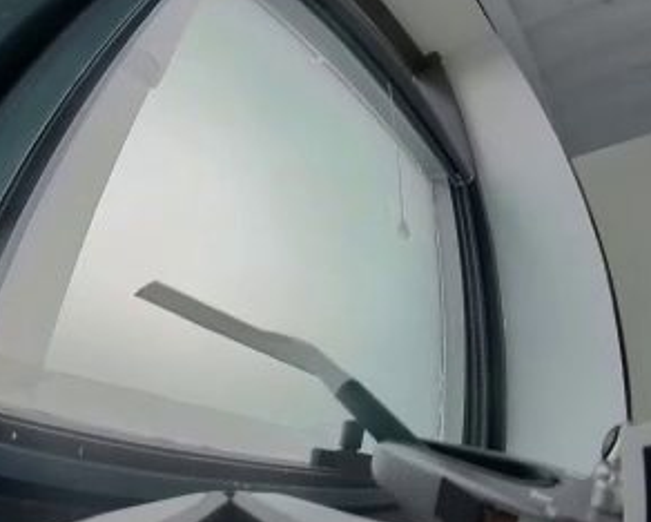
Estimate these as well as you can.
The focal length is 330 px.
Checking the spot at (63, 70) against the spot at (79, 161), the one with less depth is the spot at (63, 70).
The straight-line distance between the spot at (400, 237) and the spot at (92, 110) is 55.8 centimeters.
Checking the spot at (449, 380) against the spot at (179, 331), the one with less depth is the spot at (179, 331).
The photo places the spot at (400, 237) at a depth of 68.3 centimeters.
